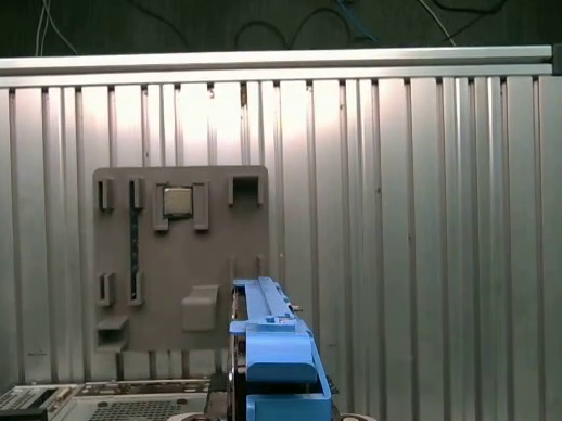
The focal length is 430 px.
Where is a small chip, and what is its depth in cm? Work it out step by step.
Pixel: (178, 201)
Edges: (177, 187), (177, 217)
Size in pixels = 217 − 187 = 30 px
Actual size ≈ 3.5 cm
Distance = focal length × actual size ÷ size in pixels = 430 × 3.5 ÷ 30 = 50.2 cm
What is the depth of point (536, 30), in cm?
137.4
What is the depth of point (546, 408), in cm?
52.6
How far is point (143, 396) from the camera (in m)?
0.46
